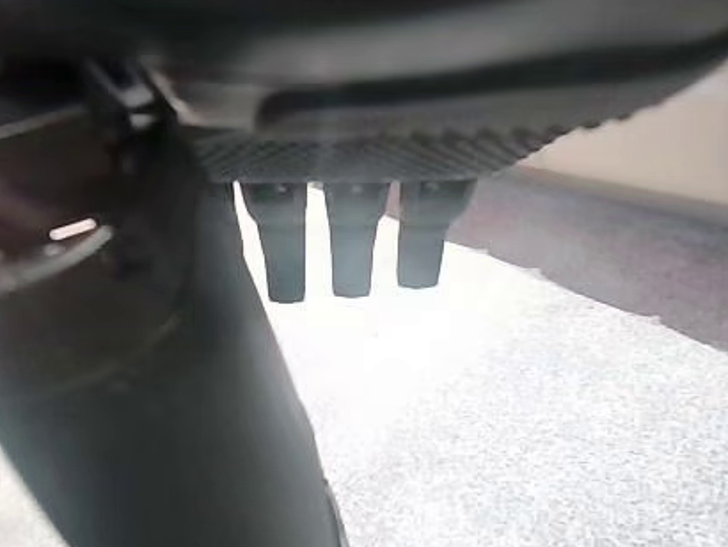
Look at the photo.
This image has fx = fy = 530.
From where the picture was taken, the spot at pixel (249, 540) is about 6 cm away.
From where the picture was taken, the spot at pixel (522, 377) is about 62 cm away.
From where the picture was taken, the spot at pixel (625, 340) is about 61 cm away.
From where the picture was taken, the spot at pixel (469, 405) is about 61 cm away.
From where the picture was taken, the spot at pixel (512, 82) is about 6 cm away.
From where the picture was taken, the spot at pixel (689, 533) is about 42 cm away.
